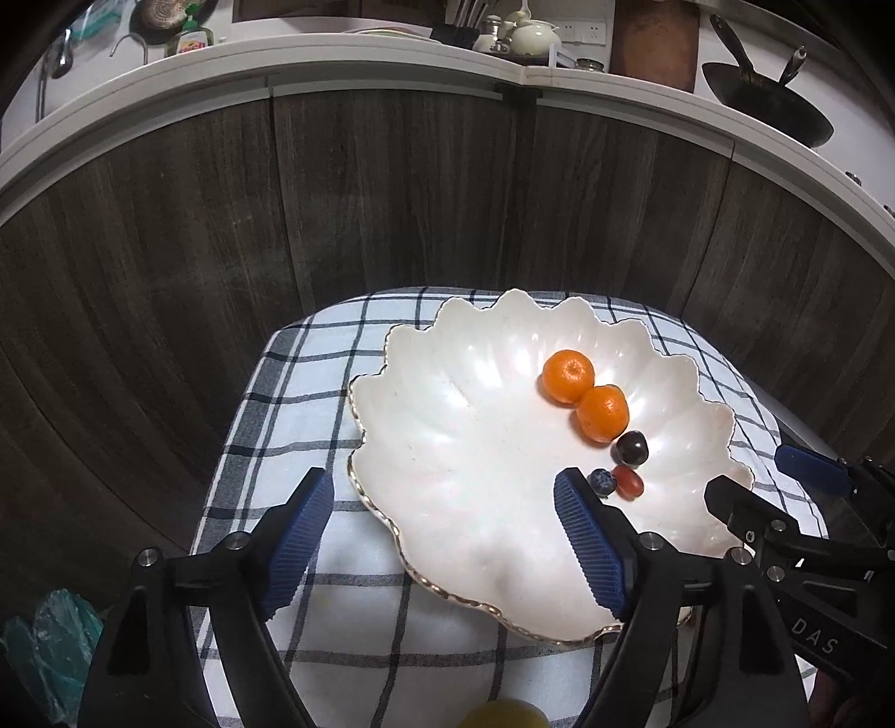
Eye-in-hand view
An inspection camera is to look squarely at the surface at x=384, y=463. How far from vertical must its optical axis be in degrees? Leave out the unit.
61
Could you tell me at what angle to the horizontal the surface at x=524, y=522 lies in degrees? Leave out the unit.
3
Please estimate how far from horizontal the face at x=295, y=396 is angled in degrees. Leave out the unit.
0
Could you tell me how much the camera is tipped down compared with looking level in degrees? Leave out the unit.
42
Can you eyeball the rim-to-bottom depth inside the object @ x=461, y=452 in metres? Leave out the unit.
0.062
